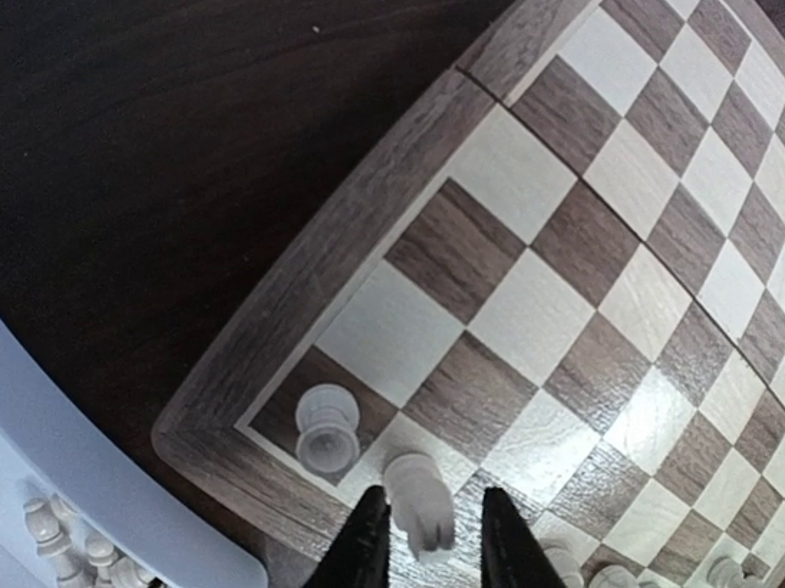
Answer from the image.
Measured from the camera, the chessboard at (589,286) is 14.4 cm away.
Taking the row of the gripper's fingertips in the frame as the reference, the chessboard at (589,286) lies above it.
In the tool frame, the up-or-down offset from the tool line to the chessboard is 1.9 cm up.
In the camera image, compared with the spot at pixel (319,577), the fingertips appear higher.
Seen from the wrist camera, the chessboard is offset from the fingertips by 4.7 cm right.
